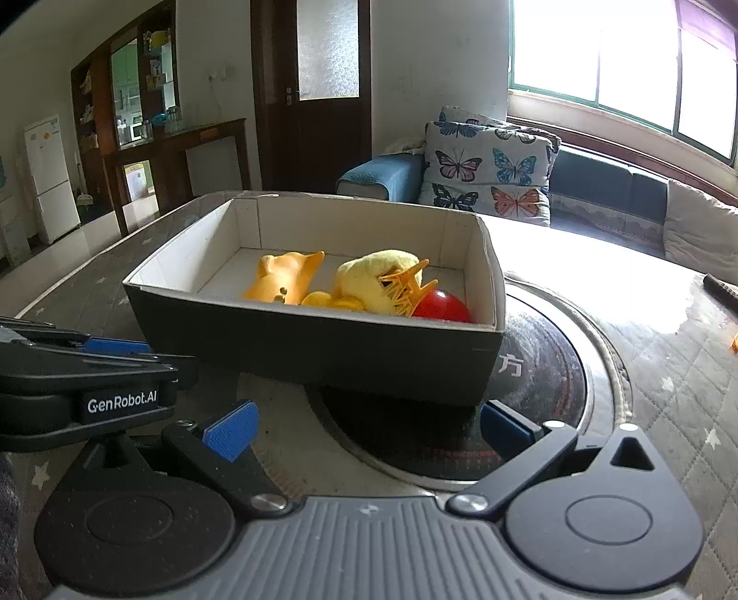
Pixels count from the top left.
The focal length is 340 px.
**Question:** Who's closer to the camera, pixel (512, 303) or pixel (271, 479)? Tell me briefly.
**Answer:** Closer: pixel (271, 479)

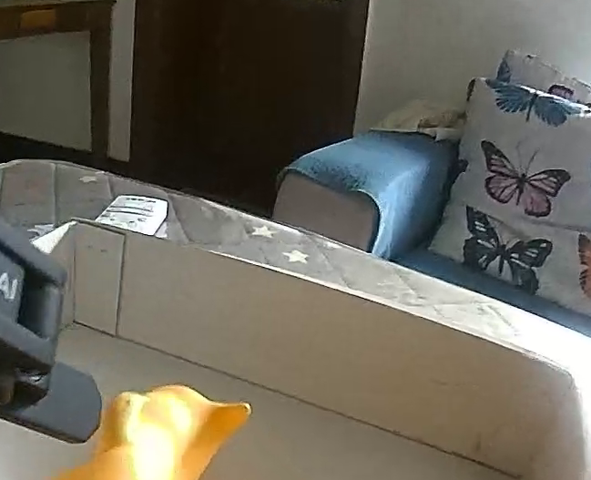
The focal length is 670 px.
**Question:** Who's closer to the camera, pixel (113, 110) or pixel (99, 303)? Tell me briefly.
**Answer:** Closer: pixel (99, 303)

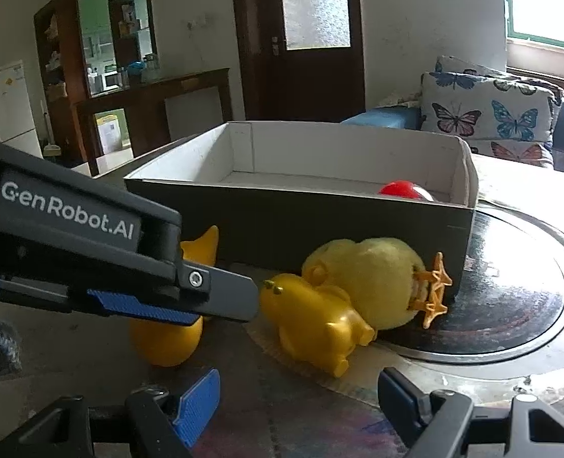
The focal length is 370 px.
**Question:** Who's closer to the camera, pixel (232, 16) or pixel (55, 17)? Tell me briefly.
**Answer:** Closer: pixel (232, 16)

